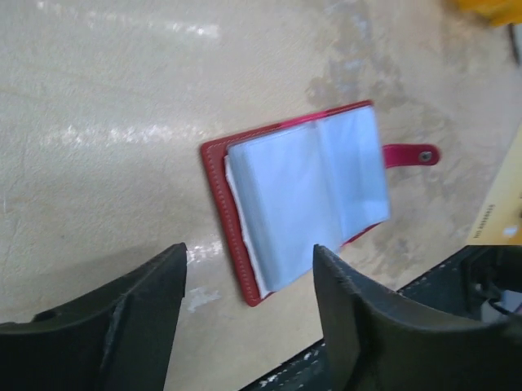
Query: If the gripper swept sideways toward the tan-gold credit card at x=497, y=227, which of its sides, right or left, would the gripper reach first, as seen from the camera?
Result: Left.
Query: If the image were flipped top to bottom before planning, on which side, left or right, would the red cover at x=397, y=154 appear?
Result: Right.
